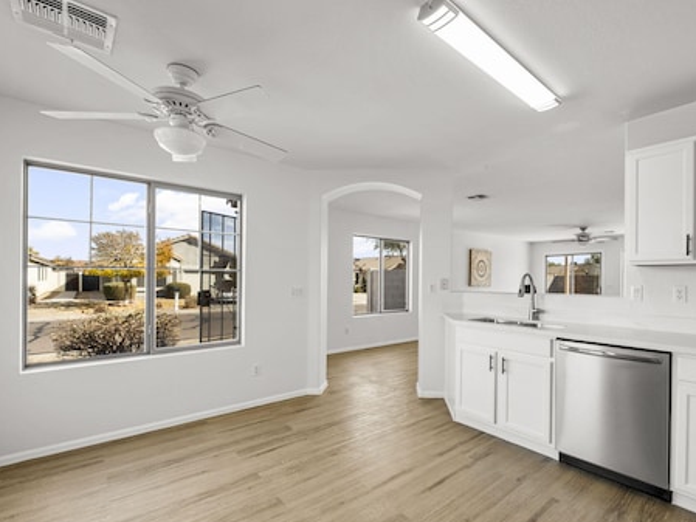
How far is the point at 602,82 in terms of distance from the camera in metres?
2.28

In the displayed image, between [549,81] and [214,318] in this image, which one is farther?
[214,318]

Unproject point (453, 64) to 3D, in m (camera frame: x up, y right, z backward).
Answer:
(1.15, 0.63, -2.19)

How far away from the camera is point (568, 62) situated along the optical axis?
6.91ft

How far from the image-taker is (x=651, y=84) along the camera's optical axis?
225 centimetres

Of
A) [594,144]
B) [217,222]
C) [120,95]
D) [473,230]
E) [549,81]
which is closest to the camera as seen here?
[549,81]

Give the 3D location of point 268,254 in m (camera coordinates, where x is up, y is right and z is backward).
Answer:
(0.05, -0.83, -4.18)

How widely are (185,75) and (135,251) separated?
182cm

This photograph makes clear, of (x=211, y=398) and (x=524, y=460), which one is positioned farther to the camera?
(x=211, y=398)

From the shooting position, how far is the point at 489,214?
7.04m

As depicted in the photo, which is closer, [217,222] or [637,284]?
[637,284]

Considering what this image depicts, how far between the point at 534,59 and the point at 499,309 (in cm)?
228

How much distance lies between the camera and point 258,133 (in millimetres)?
3389

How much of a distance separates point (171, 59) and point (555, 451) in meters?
3.63

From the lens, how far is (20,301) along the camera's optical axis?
2.94 metres

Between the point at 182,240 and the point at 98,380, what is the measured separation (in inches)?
54.6

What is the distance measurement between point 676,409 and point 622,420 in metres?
0.31

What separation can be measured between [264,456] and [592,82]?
3460mm

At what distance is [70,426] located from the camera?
9.98 feet

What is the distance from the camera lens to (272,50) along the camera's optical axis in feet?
7.16

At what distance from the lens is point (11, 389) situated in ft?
9.43

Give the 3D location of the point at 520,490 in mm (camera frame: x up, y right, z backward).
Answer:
(-1476, 1113, -2204)

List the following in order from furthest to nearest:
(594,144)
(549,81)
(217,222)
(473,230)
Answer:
(473,230) > (217,222) > (594,144) > (549,81)
